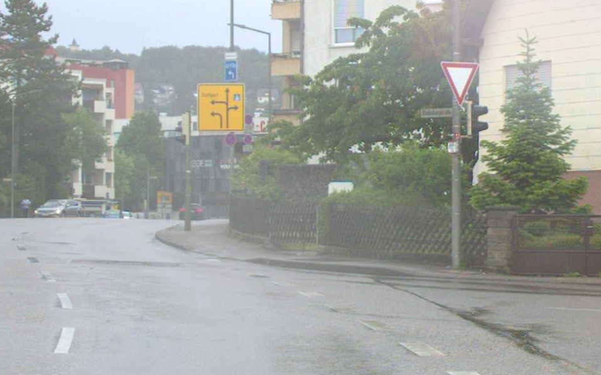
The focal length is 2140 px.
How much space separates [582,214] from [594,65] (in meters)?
4.95

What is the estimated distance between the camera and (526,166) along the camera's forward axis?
121ft

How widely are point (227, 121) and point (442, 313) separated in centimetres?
4348

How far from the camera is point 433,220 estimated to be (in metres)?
40.6

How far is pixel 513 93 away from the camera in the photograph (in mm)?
43096

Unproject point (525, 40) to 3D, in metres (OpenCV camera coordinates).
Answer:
(4.50, -2.93, 42.75)

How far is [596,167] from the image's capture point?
133ft

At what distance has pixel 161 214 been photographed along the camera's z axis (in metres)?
67.2

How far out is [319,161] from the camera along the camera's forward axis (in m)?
57.8

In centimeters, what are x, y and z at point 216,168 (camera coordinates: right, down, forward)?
(-263, -58, 6737)

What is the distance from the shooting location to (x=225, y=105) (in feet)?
221

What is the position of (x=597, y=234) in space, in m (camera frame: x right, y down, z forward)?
(5.04, 0.80, 36.11)

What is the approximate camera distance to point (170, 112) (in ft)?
221

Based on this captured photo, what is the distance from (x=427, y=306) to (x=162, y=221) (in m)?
42.4

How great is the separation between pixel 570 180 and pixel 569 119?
126cm

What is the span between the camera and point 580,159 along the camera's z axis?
36.9 m
